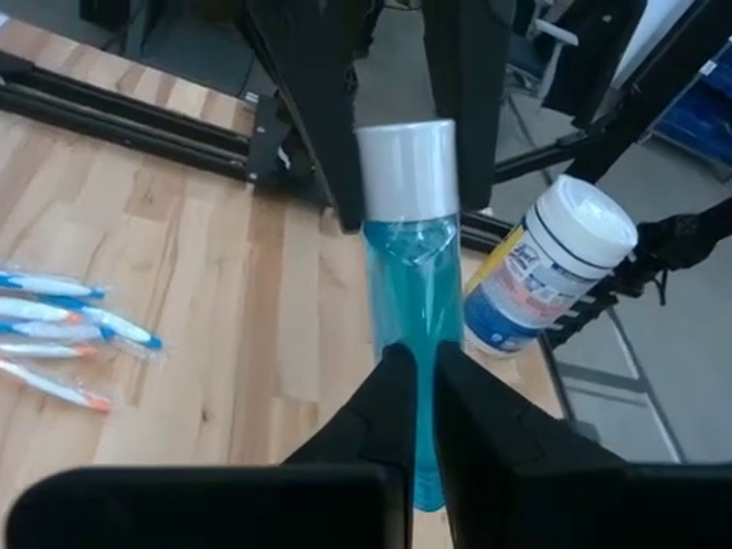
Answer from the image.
[INFO] pixel (x=494, y=508) depth from viewpoint: 2.4 inches.
[INFO] farther from lens, pixel (x=719, y=327) or pixel (x=128, y=87): Pixel (x=719, y=327).
[INFO] pixel (x=336, y=110) distance from viewpoint: 4.1 inches.
[INFO] which nearer pixel (x=581, y=313) vs pixel (x=112, y=290): Pixel (x=112, y=290).
[INFO] pixel (x=417, y=330) distance to camera: 4.3 inches.
